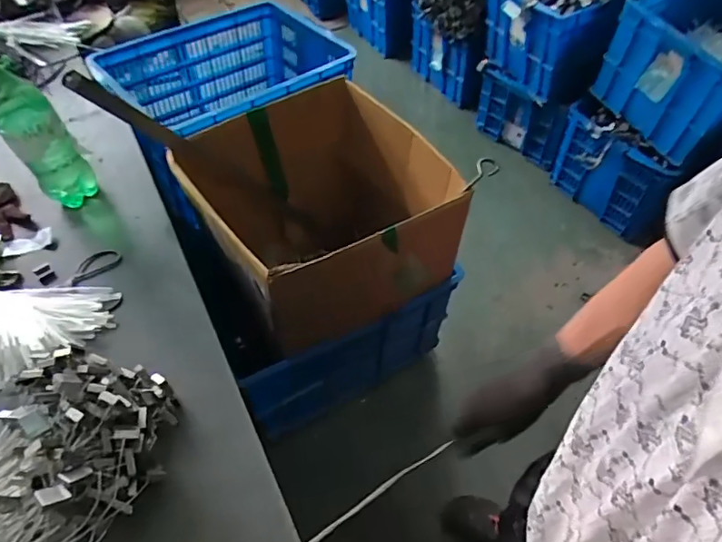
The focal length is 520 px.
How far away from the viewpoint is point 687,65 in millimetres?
1525

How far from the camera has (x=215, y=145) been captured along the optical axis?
4.185 feet

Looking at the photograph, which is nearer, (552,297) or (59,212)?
(59,212)

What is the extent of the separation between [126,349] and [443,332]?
1.069 meters

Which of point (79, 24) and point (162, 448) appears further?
point (79, 24)

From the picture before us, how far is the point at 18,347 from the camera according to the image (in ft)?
2.734

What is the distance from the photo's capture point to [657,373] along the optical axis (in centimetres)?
32.1

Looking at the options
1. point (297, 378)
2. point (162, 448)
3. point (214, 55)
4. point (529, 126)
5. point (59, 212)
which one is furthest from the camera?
point (529, 126)

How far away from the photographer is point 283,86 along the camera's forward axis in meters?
1.332

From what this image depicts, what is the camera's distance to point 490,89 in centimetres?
229.1

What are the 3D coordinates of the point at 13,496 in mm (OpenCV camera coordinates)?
(-451, 292, 651)

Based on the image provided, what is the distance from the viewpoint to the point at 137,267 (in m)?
1.020

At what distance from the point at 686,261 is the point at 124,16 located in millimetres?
2398

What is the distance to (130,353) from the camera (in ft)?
2.942

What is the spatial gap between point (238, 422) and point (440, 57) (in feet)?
7.627

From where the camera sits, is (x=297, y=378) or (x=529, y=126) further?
(x=529, y=126)

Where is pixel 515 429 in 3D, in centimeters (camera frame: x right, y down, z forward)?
(20.4, 21.1, 68.8)

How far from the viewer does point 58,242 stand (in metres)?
1.062

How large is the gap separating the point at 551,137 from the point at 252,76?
1.232 meters

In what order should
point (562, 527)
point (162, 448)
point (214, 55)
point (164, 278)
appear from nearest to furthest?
1. point (562, 527)
2. point (162, 448)
3. point (164, 278)
4. point (214, 55)

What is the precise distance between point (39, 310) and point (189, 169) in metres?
0.503

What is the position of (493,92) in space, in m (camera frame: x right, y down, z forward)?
(0.581, -0.786, 2.294)

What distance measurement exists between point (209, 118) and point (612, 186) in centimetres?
143.5
